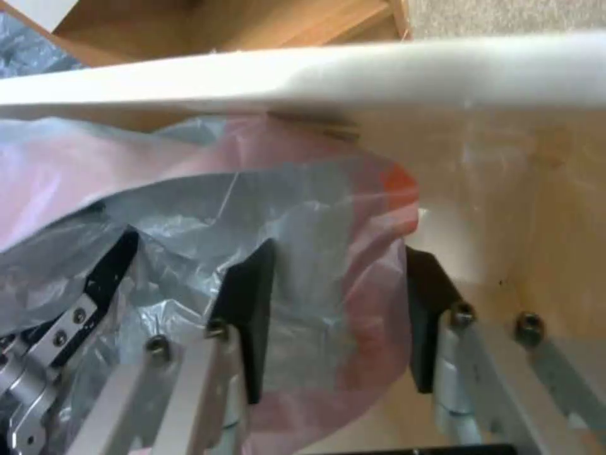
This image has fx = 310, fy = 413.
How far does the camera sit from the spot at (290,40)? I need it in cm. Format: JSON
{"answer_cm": 45}
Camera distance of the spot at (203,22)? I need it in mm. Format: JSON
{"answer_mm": 566}
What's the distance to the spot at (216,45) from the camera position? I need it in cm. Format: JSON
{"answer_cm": 54}
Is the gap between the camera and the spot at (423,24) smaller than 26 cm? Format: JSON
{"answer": false}
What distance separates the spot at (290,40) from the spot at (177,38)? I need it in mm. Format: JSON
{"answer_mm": 261}
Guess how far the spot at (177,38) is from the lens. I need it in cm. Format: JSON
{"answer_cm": 57}
